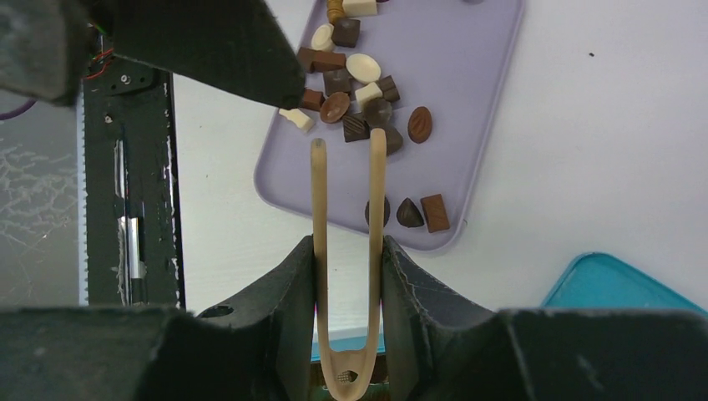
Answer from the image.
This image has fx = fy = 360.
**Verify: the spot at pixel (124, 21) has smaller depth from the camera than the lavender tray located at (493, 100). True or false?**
True

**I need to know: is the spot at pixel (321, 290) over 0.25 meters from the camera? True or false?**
False

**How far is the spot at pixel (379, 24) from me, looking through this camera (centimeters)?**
Somewhere near 39.6 centimeters.

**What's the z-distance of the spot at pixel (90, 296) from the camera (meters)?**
The depth is 0.410 meters.

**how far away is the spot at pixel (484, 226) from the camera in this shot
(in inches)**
It's 13.8 inches away.

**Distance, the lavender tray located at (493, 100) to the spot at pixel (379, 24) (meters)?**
It comes to 0.150 meters.

